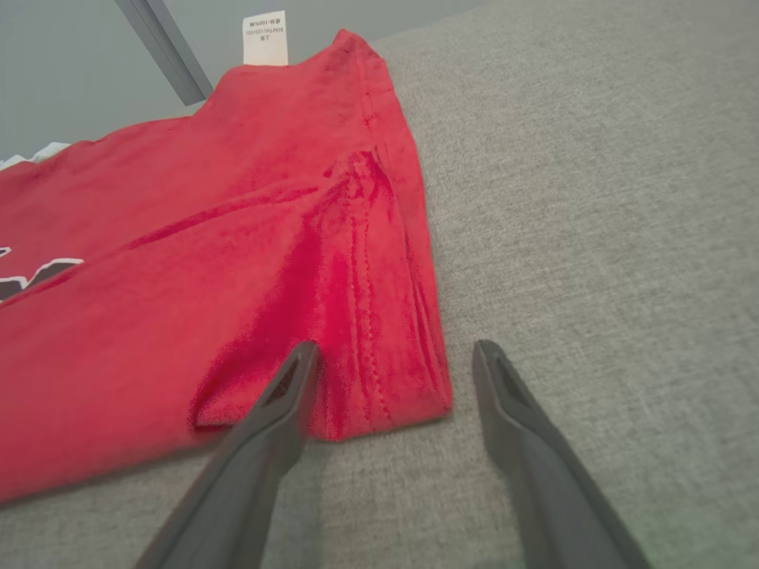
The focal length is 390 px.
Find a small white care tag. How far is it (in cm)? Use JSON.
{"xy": [264, 28], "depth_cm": 22.2}
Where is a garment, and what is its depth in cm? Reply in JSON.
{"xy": [106, 301], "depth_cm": 12.5}
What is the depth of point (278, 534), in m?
0.086
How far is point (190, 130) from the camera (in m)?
0.218
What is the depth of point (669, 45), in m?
0.172
